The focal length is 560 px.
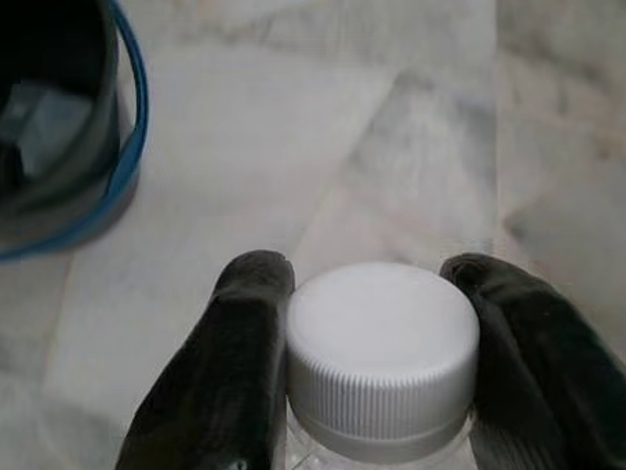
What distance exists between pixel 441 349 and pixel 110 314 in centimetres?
68.4

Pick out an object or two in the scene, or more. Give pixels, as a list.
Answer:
- clear plastic bottle (382, 356)

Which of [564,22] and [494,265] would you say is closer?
[494,265]

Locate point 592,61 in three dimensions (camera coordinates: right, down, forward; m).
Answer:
(0.421, -0.263, 0.864)

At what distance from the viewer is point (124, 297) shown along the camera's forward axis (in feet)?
2.306

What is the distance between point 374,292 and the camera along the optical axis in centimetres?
8.7

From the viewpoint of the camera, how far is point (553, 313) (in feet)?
0.231

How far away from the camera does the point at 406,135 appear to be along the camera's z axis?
2.591 feet

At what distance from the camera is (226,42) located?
2.567ft

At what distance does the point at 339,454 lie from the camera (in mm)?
76

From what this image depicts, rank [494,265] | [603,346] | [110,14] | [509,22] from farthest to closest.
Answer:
1. [509,22]
2. [110,14]
3. [494,265]
4. [603,346]

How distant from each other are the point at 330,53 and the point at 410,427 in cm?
77.5

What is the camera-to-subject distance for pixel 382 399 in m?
0.074

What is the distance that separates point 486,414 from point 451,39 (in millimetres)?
832

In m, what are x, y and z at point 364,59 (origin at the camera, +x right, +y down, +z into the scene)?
(0.072, -0.251, 0.802)

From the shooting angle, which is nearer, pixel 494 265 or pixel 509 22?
pixel 494 265

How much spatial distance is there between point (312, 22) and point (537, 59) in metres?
0.342

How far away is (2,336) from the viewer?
675mm
